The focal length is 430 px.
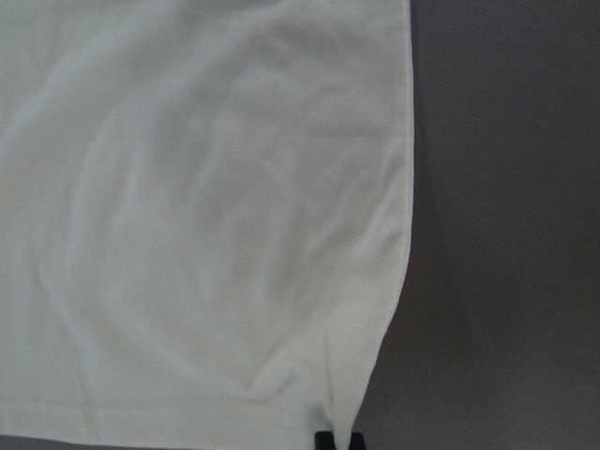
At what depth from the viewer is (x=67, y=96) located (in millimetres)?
194

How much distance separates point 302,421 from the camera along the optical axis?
18.6 centimetres

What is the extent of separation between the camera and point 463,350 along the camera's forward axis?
0.178 m

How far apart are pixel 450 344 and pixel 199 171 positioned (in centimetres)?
12.8

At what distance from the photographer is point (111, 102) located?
0.626 feet

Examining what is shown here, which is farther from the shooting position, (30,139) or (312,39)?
(30,139)

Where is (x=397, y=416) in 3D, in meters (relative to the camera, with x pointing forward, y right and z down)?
(0.186, 0.041, 0.083)

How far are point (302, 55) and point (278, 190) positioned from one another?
0.055m

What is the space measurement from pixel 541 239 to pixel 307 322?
0.324ft

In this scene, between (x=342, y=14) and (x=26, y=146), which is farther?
(x=26, y=146)

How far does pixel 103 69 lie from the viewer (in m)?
0.190

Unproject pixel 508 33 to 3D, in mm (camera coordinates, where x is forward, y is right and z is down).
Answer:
(161, 77, -71)

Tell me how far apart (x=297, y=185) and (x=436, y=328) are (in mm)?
83

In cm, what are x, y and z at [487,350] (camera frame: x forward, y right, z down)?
(17.6, 7.5, 5.1)

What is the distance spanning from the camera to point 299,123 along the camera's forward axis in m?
0.178

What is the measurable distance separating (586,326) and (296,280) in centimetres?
11.5

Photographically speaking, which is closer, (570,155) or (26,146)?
(570,155)

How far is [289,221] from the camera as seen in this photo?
0.183 m

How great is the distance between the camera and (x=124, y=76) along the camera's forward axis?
188 millimetres

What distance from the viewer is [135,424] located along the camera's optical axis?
0.680 ft

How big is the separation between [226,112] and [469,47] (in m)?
0.099
